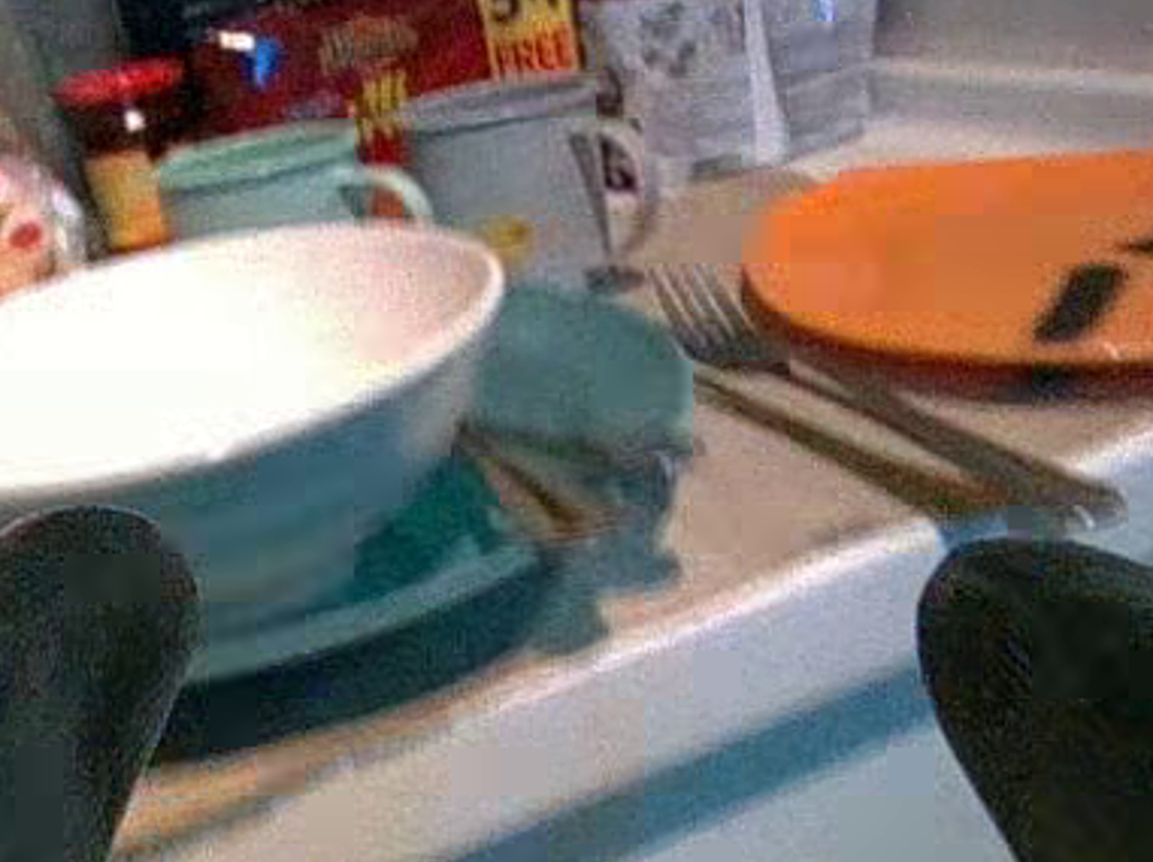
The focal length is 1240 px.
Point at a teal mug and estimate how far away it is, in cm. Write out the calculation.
Location: (292, 170)
Edge pixels: (162, 187), (397, 170)
Apparent size = √((397 - 162)² + (187 - 170)²) = 236 px
Real size ≈ 8.4 cm
Depth = focal length × real size / apparent size = 1240 × 8.4 / 236 = 44.1 cm
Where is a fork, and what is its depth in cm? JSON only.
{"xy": [715, 334], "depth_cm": 40.7}
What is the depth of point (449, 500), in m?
0.27
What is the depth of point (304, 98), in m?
0.55
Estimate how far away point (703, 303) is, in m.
0.44
